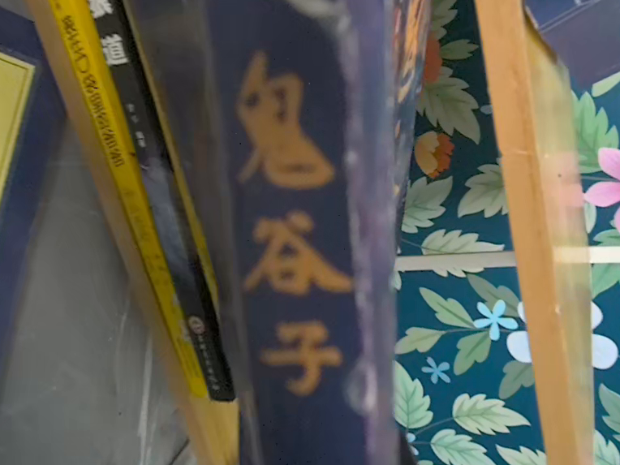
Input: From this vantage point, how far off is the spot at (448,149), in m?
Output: The camera is 0.456 metres from the spot at (448,149).
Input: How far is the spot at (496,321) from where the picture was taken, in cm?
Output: About 51.1 centimetres.
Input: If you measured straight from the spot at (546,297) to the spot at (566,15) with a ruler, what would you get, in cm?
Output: Close to 8.1 centimetres.
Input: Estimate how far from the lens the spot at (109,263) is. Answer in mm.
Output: Its depth is about 282 millimetres.
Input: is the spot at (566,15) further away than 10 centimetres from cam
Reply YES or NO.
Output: YES
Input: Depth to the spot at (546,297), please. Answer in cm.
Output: Estimated at 17.3 centimetres.
